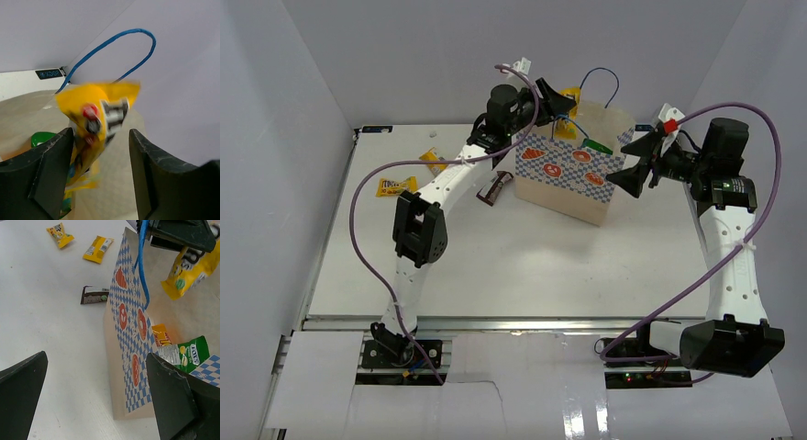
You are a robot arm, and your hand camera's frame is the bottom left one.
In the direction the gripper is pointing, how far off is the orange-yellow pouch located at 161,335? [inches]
Looks like 8.8 in.
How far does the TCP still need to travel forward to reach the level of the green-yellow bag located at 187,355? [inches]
5.8 in forward.
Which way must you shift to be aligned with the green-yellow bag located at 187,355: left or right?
Right!
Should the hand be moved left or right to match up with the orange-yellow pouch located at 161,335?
That's right.
